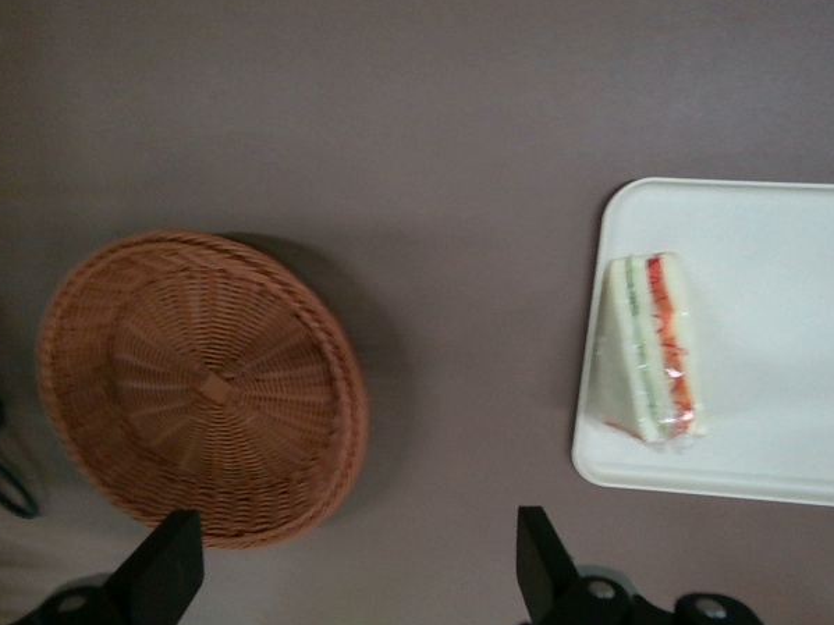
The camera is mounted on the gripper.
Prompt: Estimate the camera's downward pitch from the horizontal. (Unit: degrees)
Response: 72

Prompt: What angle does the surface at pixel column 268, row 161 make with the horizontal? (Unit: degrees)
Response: 0

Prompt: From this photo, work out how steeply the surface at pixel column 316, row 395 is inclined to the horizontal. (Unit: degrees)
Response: 1

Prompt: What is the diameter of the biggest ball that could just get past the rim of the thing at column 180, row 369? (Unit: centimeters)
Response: 27

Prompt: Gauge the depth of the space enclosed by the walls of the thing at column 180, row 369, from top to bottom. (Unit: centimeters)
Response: 4

